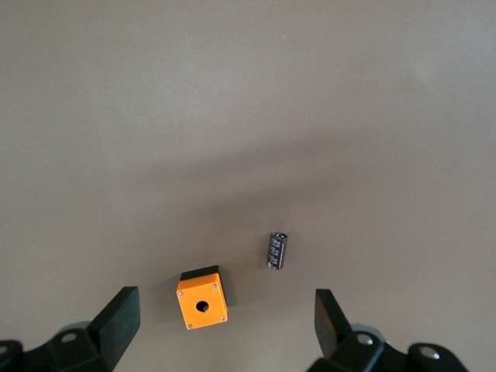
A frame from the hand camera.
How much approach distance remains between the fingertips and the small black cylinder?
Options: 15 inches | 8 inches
15 inches
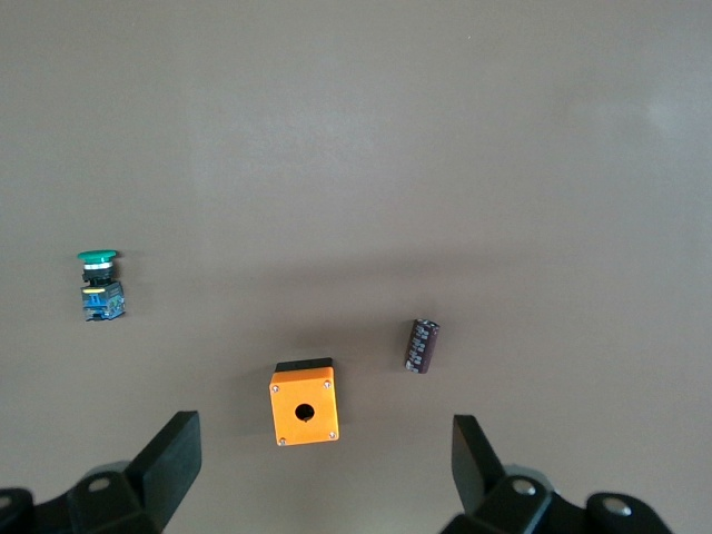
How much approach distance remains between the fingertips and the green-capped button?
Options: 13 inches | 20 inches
13 inches
